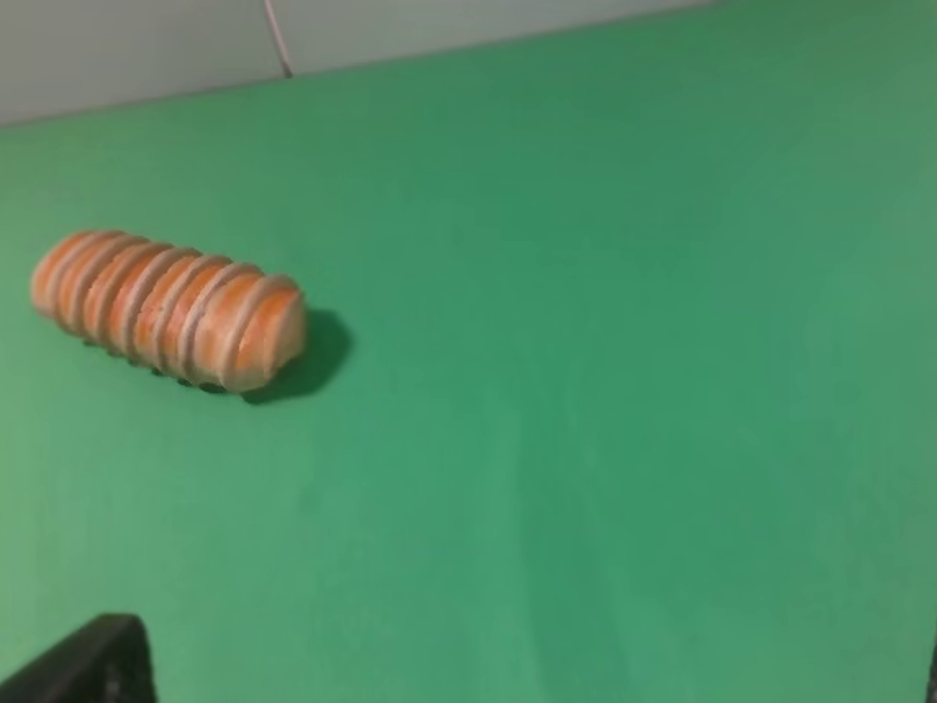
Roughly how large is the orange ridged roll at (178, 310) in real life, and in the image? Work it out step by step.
Actual size ≈ 13.8 cm
Edge pixels: (38, 267), (302, 349)
Size in the image = √((302 - 38)² + (349 - 267)²) = 276 px
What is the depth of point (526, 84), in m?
0.601
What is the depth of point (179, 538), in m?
0.418
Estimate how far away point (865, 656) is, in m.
0.352
